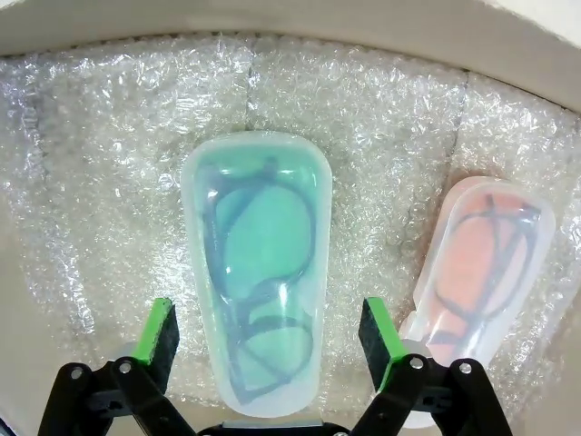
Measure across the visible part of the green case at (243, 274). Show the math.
Actual size ~ 6.2 cm
Opposite edges: (194, 274), (326, 274)
Size in the image = 326 - 194 = 132 px
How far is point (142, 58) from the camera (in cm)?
11.4
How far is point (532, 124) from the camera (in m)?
0.118
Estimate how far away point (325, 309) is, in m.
0.171
